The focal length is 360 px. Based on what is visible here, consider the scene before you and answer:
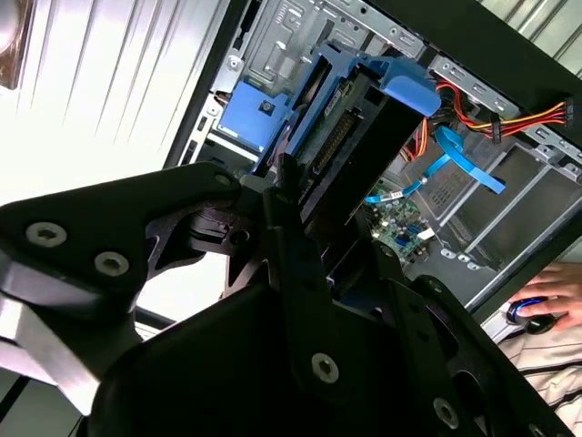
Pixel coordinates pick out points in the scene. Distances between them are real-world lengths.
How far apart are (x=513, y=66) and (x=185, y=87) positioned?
0.336m

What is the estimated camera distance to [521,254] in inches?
13.64

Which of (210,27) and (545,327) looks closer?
(210,27)

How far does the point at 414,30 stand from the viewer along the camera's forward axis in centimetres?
24.7

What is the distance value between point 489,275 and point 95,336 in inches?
15.39

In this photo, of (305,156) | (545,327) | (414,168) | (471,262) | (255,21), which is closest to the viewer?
(305,156)

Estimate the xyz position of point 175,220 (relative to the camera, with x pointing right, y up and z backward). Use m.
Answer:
(-0.030, -0.001, -0.093)

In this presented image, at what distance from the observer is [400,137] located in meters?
0.118

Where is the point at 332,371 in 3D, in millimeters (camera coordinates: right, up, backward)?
(8, -29, -67)

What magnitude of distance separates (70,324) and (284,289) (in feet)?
0.136

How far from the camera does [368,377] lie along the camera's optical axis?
0.074m

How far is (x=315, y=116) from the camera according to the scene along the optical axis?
0.159 m

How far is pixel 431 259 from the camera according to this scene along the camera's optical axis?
0.498 m

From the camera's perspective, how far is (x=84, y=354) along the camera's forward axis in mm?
63

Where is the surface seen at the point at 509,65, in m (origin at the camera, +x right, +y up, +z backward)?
(0.158, 0.109, -0.256)

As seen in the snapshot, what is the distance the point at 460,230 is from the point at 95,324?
43.4 centimetres

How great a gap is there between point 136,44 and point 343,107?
368 mm

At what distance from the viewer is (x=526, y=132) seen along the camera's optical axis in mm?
285

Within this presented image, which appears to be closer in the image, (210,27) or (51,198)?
(51,198)

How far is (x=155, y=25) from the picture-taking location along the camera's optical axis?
394 millimetres

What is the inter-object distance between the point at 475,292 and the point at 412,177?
151 mm

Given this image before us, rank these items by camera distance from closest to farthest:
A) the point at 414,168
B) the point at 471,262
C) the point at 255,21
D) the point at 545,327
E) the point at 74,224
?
the point at 74,224, the point at 255,21, the point at 471,262, the point at 414,168, the point at 545,327

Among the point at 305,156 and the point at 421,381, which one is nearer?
the point at 421,381
